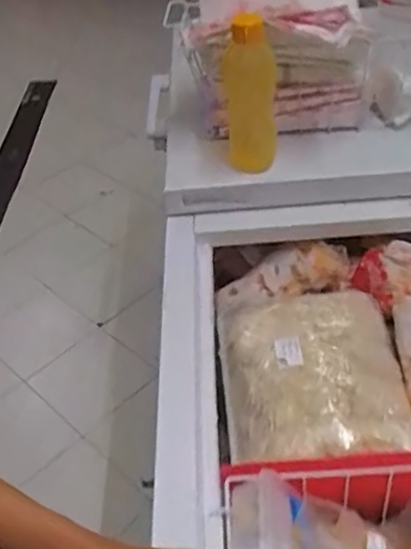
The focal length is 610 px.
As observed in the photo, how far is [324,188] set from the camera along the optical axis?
1170 millimetres

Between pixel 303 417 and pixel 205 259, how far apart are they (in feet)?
1.149

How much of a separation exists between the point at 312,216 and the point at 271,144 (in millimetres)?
156

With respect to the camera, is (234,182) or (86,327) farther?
(86,327)

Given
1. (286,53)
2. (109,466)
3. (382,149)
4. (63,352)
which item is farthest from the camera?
(63,352)

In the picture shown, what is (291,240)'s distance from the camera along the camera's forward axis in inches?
44.59

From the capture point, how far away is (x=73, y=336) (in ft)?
6.924

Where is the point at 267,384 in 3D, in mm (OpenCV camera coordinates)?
(98, 174, 954)

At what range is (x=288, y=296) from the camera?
3.656ft

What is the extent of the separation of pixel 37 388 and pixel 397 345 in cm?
133.4

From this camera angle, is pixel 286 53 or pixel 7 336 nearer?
pixel 286 53

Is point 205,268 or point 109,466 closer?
point 205,268

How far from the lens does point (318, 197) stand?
1.167 m

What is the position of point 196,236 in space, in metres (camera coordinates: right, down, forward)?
(-0.016, -0.069, 1.105)

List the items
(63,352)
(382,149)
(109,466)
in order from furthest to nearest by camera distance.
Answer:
(63,352) → (109,466) → (382,149)

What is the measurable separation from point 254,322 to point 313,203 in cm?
26.6

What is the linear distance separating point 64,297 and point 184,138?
45.43 inches

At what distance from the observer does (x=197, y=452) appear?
0.800m

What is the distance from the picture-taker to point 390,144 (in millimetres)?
1207

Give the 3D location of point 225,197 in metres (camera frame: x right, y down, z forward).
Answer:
(0.037, -0.142, 1.133)

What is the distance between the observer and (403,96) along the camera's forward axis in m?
1.198

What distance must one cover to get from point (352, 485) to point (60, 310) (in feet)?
5.113

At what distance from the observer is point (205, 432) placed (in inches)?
33.24
